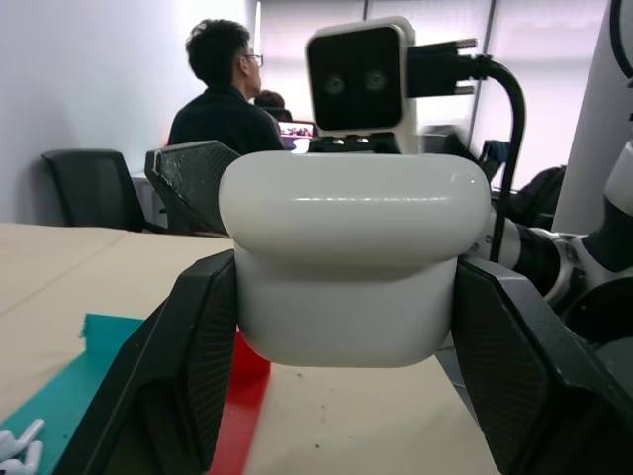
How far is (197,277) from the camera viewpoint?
0.259 feet

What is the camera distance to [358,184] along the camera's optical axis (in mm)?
75

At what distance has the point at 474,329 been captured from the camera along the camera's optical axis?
8.0cm

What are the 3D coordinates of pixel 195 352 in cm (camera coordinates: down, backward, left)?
(1.9, -6.3, 2.0)

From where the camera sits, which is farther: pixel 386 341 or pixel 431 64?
pixel 431 64

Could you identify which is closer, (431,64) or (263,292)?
(263,292)

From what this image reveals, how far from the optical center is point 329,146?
0.544 ft

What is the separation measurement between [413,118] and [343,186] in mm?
109

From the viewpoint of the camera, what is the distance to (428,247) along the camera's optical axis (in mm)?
76

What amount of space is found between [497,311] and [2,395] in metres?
0.333

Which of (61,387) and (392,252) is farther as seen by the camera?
(61,387)

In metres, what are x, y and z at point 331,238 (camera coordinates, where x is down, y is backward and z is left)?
(0.000, -0.075, -0.003)

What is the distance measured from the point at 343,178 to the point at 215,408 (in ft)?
0.163

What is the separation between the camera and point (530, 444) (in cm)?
6.2

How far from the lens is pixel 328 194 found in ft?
0.245

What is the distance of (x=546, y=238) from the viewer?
26.9cm

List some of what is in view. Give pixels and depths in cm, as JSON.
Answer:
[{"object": "white case", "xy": [351, 258], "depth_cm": 7.8}]

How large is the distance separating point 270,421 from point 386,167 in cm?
24.0
